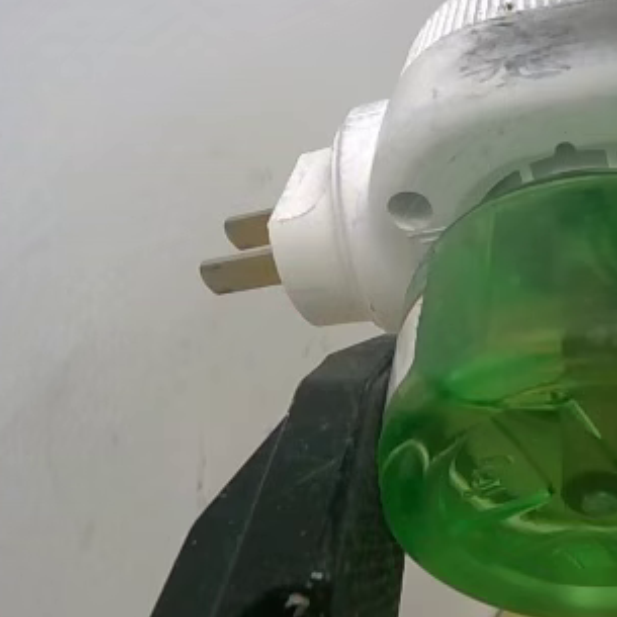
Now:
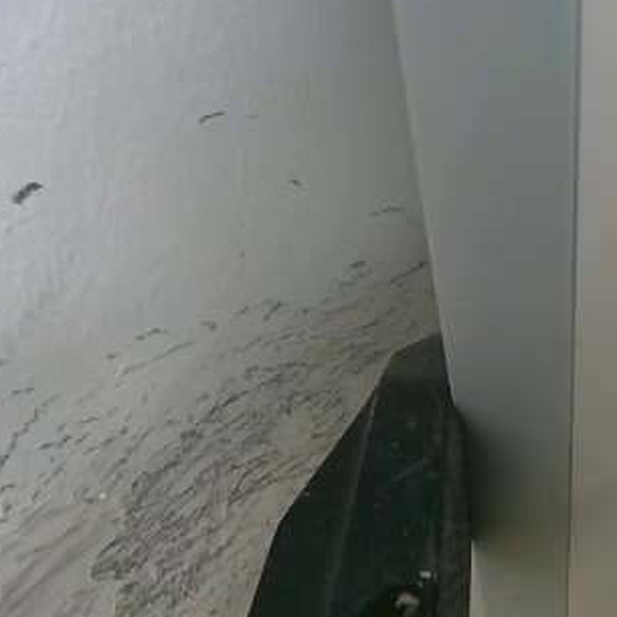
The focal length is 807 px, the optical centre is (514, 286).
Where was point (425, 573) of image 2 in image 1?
on the gripper
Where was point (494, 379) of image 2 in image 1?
moved
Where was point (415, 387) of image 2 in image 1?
on the gripper
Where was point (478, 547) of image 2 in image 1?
on the gripper
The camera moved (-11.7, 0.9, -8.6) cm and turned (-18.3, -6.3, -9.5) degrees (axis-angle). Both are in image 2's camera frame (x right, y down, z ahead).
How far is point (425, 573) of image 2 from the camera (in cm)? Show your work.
In image 1: it moves with the camera, so can't triangulate
Depth by eye: about 5.9 cm
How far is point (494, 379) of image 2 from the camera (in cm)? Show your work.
In image 1: it moved, so can't triangulate
Depth by eye: about 6.7 cm
